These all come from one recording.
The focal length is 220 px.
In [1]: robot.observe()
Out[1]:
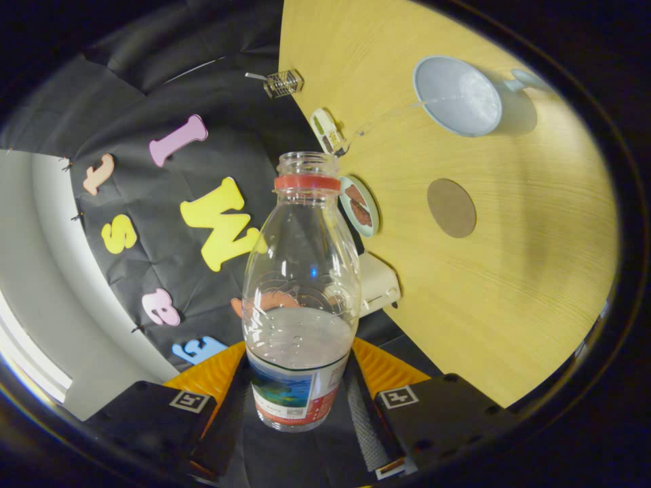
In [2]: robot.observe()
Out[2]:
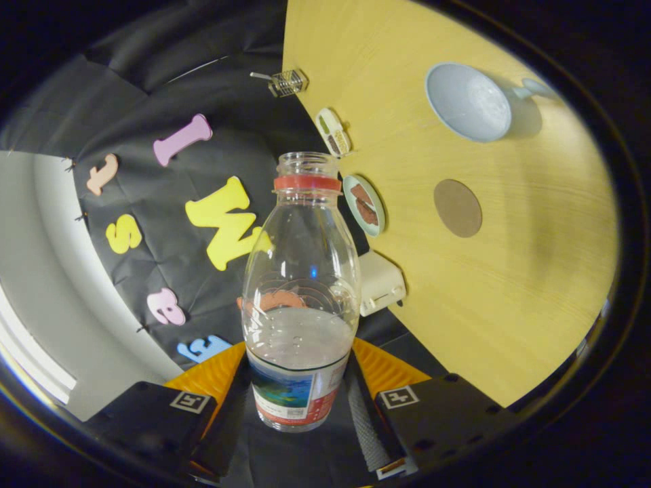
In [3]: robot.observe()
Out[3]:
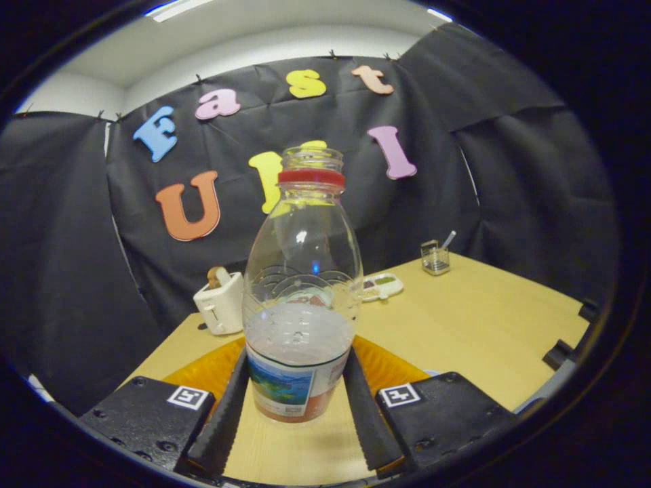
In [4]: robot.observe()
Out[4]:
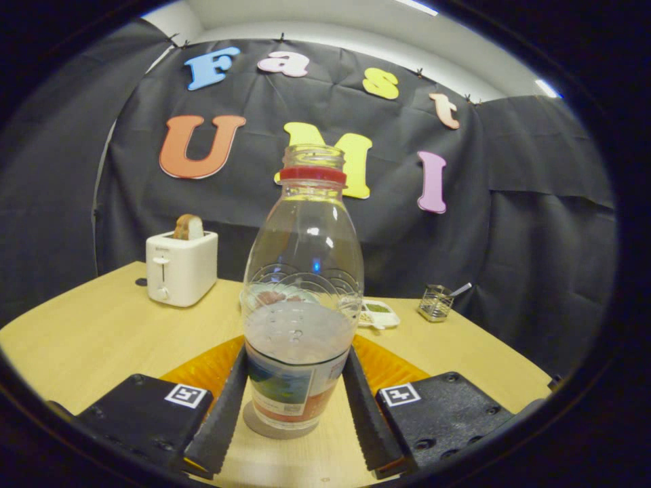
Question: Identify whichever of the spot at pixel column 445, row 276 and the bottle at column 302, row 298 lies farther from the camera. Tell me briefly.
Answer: It's the spot at pixel column 445, row 276.

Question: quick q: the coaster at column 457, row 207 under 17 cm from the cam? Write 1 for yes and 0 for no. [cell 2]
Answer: 0

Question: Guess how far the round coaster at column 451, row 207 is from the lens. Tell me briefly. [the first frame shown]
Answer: 28.4 cm or so.

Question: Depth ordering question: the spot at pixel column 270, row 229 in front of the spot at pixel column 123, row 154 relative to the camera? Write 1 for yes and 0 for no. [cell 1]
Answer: 1

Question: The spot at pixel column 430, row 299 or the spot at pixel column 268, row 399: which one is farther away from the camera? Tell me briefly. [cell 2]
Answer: The spot at pixel column 430, row 299, by depth.

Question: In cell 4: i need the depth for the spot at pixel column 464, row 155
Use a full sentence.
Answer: The spot at pixel column 464, row 155 sits about 91.3 cm away.

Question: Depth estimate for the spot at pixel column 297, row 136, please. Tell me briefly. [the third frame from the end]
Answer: 75.0 cm or so.

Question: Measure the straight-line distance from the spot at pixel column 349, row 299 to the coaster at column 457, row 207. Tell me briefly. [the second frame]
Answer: They're about 27.6 cm apart.

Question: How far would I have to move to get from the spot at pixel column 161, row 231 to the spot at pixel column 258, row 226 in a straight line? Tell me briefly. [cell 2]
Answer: About 49.9 cm.

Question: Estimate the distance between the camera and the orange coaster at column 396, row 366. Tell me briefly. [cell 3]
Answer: Maybe 9.6 cm.

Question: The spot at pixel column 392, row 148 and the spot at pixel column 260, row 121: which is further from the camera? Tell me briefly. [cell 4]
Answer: The spot at pixel column 392, row 148 sits farther back.

